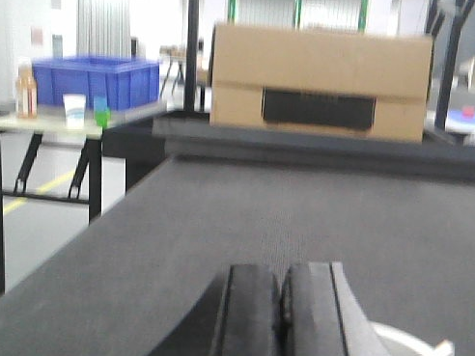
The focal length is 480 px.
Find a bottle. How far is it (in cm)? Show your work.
Location: (26, 84)
Opposite edges: (26, 65), (26, 117)
Span in pixels = 117 − 65 = 52 px
Real span ≈ 17.1 cm
Depth = focal length × real span / span in pixels = 480 × 17.1 / 52 = 157.8 cm
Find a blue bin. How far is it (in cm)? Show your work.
Location: (129, 81)
Opposite edges: (35, 78), (158, 87)
Span in pixels = √((158 − 35)² + (87 − 78)²) = 123 px
Real span ≈ 45.4 cm
Depth = focal length × real span / span in pixels = 480 × 45.4 / 123 = 177.2 cm
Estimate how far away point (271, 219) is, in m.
0.707
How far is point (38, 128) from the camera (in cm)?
147.1
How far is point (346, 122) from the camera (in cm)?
102.7
